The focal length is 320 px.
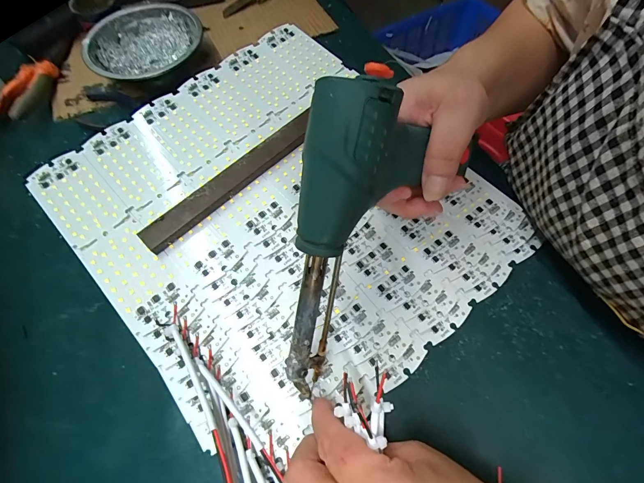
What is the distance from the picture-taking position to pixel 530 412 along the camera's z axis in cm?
22.0

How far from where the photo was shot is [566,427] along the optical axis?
214 mm

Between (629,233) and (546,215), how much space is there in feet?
0.205

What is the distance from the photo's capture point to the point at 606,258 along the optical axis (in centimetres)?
19.2

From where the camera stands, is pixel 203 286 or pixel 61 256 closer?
pixel 203 286

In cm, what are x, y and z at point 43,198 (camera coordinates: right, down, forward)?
(-22.7, -3.5, 26.5)

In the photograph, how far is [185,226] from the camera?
0.826ft

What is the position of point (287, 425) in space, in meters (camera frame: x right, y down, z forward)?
(-0.023, 0.123, 0.217)

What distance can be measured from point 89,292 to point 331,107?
256 millimetres

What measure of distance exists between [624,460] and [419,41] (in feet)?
4.642

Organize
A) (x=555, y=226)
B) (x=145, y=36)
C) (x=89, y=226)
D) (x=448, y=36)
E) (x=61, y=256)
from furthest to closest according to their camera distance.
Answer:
(x=448, y=36), (x=145, y=36), (x=61, y=256), (x=89, y=226), (x=555, y=226)

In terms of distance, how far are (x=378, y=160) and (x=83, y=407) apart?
266 mm

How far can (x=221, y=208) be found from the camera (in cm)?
26.8

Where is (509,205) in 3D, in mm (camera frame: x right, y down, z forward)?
(163, -31, 281)

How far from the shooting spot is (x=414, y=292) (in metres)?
0.252

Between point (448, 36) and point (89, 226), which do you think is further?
point (448, 36)

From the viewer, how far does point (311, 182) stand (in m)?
0.165

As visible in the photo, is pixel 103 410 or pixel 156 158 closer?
pixel 103 410

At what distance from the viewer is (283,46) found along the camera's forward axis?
342mm

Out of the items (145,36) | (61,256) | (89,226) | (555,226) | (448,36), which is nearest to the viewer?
(555,226)

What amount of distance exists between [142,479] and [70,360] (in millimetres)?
106

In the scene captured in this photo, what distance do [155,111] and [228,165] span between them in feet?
0.322

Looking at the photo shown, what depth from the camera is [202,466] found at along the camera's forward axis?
0.705 ft
